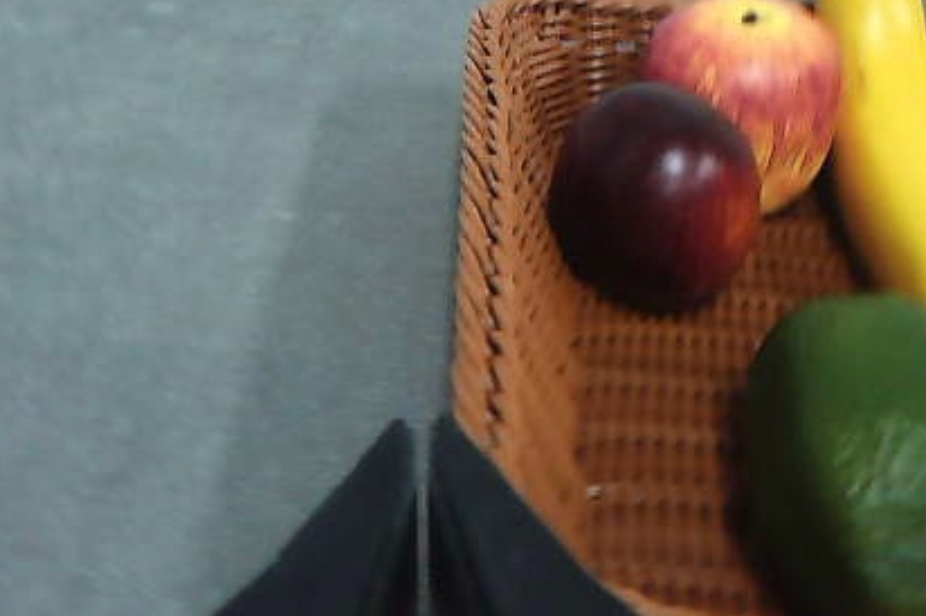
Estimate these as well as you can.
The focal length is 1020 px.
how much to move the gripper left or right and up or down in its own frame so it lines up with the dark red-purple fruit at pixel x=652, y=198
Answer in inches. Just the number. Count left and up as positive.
(-2.6, -1.2)
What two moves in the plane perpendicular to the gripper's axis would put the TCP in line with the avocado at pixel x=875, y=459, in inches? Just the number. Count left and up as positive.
(-3.6, -2.1)
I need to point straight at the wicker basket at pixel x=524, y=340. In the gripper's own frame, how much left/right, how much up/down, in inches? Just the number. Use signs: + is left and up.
(-0.9, -1.8)
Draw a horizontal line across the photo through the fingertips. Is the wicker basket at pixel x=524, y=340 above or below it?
above
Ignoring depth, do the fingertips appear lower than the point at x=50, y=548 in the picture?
no
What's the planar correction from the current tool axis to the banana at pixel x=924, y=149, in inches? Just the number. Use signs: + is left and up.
(-6.2, -1.0)
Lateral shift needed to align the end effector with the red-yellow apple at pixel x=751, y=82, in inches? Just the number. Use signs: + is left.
-4.1
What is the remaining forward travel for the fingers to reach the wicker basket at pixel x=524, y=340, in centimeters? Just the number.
11.1
